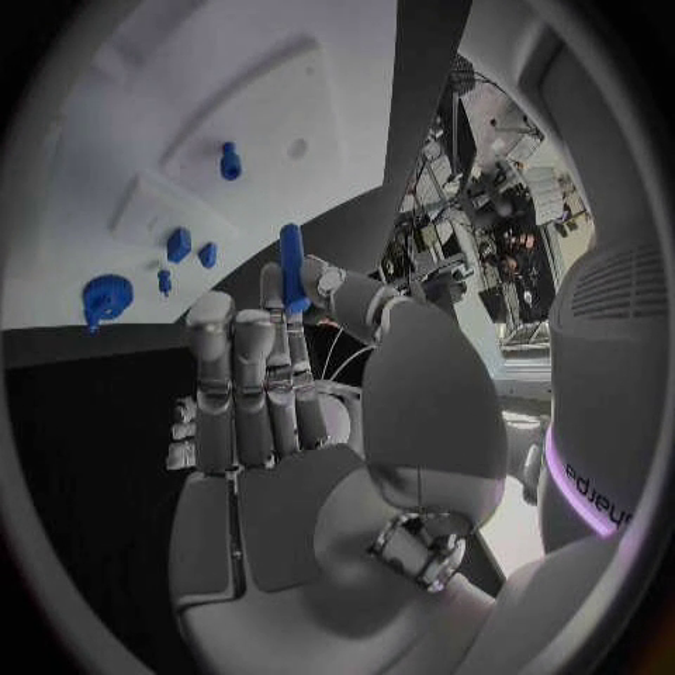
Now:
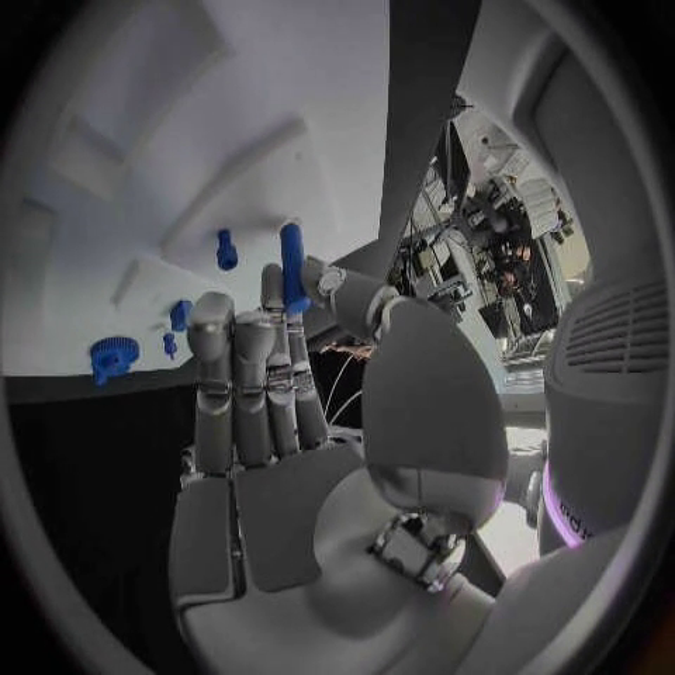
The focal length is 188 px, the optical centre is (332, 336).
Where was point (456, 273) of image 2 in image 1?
[458, 251]
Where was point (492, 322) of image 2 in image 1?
[492, 307]
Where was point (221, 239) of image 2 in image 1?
[225, 150]
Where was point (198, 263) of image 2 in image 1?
[200, 180]
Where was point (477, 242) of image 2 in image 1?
[480, 224]
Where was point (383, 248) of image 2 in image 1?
[387, 199]
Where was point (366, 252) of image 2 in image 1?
[370, 200]
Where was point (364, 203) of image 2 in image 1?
[371, 139]
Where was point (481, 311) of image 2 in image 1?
[481, 294]
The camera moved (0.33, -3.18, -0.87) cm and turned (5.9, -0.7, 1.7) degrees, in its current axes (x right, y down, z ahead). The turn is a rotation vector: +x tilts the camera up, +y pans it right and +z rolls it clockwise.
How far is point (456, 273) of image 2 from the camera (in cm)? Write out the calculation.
In image 1: (458, 251)
Lens distortion: too large to triangulate
Estimated depth ≈ 120.1 cm
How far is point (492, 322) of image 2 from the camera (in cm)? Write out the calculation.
In image 1: (492, 307)
Lens distortion: too large to triangulate
Estimated depth ≈ 224.9 cm
